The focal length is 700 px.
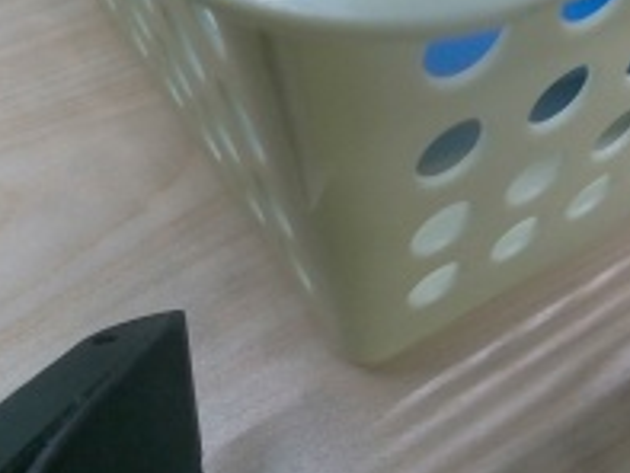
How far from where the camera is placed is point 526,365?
11.7cm

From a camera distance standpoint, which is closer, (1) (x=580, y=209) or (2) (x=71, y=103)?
(1) (x=580, y=209)

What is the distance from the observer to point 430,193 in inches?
3.15

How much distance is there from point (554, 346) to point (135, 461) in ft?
0.241

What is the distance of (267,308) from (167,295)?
0.018m

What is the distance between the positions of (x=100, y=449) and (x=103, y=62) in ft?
0.379

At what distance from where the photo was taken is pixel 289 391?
120 mm

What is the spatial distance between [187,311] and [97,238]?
0.082 feet

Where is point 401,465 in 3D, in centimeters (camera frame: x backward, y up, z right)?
(-11.0, -3.7, 1.4)

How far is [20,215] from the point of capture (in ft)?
0.481

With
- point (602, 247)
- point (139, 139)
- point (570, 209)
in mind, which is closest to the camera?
point (570, 209)

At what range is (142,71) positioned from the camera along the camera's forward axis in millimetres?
166

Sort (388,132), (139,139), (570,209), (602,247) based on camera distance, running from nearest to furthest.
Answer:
(388,132) → (570,209) → (602,247) → (139,139)

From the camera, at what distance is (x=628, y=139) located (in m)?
0.097

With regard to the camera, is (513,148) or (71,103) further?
(71,103)

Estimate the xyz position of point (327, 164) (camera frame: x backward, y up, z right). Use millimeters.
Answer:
(-67, 7, 1)

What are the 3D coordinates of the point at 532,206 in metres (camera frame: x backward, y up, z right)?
(-0.098, 0.005, 0.032)

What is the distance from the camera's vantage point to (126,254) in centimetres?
13.9

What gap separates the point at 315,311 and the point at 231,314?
1.6 cm

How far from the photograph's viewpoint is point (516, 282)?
0.122m

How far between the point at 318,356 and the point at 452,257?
0.036 metres

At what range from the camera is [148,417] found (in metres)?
0.082

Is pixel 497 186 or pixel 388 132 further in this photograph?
pixel 497 186
